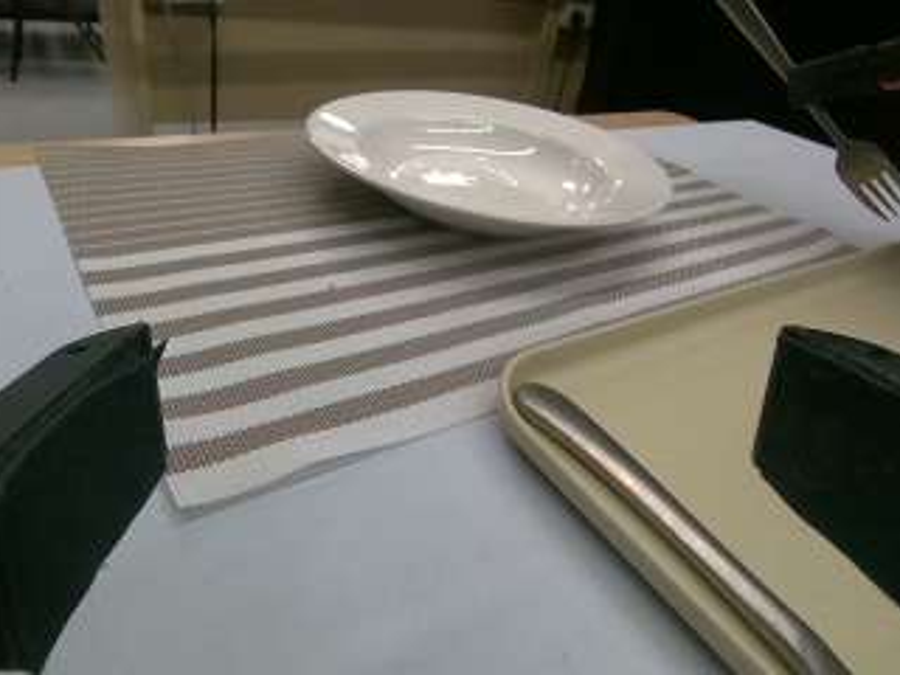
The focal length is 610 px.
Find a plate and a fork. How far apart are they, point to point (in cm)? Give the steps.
Plate: pixel (487, 158), depth ≈ 41.9 cm
Fork: pixel (859, 161), depth ≈ 36.0 cm
Difference in the image plane ≈ 21.3 cm
Depth difference = 41.9 - 36.0 = 5.9 cm
Distance = sqrt(difference in the image plane^2 + depth difference^2) = sqrt(21.3^2 + 5.9^2) = 22.1 cm
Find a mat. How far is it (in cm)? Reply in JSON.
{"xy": [361, 322], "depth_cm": 25.6}
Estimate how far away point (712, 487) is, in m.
0.200
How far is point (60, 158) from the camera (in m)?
0.357
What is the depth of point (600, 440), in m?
0.199
